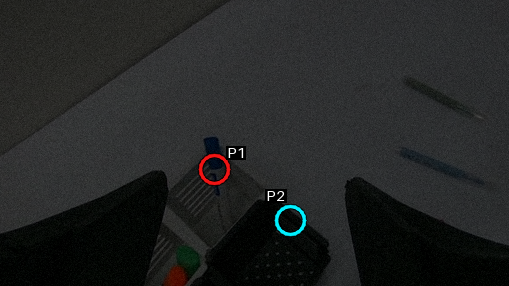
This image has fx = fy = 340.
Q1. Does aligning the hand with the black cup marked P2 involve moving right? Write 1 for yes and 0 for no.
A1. 1

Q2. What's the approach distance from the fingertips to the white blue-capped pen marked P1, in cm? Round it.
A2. roughly 12 centimetres

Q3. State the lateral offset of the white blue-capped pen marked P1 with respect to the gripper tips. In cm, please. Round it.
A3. left by 5 centimetres

